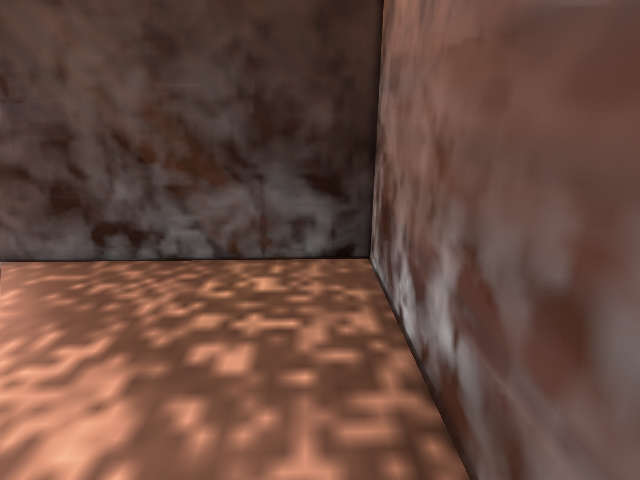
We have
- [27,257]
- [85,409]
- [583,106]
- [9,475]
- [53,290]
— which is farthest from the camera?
[27,257]

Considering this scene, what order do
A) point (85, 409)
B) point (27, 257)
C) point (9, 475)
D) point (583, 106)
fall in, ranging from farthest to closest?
point (27, 257) > point (85, 409) > point (9, 475) > point (583, 106)

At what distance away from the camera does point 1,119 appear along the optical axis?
0.250 meters

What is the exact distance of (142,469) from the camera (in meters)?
0.113

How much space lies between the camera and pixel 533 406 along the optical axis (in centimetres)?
8.2

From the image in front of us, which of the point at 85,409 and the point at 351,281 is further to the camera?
the point at 351,281

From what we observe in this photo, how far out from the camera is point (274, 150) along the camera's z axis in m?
0.264

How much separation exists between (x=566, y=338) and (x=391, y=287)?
0.487 feet

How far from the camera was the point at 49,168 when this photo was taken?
0.261m

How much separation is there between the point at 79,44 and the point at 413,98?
8.94 inches

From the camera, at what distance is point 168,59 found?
242 millimetres

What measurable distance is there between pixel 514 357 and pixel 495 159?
0.053 m

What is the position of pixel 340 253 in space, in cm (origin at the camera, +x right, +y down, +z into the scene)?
(1.7, 1.1, 29.2)

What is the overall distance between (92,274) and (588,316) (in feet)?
0.958

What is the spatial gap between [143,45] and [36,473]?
0.244 meters

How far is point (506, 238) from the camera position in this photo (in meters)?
0.093

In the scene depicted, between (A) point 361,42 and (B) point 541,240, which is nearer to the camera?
(B) point 541,240

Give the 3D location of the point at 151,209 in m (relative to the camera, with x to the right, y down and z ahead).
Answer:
(-0.132, -0.024, 0.274)

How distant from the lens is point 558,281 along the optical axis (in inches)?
2.91

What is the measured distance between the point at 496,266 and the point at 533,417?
0.038 metres

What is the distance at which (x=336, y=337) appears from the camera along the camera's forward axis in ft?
0.604

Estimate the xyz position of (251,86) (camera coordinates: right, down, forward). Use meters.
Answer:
(-0.049, -0.109, 0.249)

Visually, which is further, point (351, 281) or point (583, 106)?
point (351, 281)
